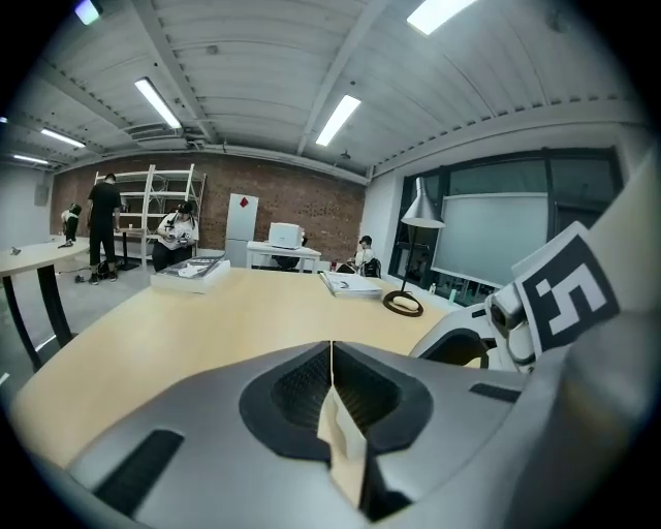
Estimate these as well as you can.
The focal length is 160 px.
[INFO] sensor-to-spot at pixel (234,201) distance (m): 2.464
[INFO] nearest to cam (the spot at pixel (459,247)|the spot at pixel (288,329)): spot at pixel (288,329)
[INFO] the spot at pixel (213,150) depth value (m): 2.377
